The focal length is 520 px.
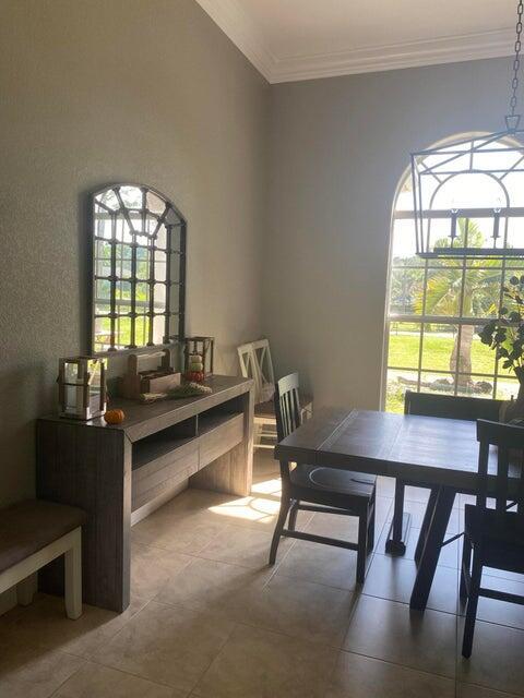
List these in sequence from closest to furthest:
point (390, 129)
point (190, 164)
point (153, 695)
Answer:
point (153, 695) < point (190, 164) < point (390, 129)

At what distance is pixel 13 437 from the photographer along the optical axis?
208cm

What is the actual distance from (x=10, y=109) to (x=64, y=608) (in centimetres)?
199

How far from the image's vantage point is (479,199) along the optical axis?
3.97 m

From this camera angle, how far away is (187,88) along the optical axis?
3.15 meters

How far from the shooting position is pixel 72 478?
214 cm

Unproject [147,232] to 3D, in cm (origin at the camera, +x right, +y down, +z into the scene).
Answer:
(-62, -63, 283)

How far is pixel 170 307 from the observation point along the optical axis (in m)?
3.11

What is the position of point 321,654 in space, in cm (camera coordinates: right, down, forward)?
(22, 113, 190)

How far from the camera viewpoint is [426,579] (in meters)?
2.21

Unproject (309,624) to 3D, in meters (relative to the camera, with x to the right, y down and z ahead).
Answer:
(0.19, 1.11, 2.08)

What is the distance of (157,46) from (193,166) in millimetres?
690

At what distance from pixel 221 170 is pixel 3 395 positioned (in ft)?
7.56

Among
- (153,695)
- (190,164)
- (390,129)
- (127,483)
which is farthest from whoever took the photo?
(390,129)

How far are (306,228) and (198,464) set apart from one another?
246 centimetres

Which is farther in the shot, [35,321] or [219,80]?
[219,80]

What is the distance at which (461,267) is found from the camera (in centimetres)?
411

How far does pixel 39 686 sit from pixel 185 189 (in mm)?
2591

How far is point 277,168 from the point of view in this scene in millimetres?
4461

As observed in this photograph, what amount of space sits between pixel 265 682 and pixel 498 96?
4.00 m

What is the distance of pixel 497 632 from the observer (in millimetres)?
2078

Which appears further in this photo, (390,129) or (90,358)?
(390,129)
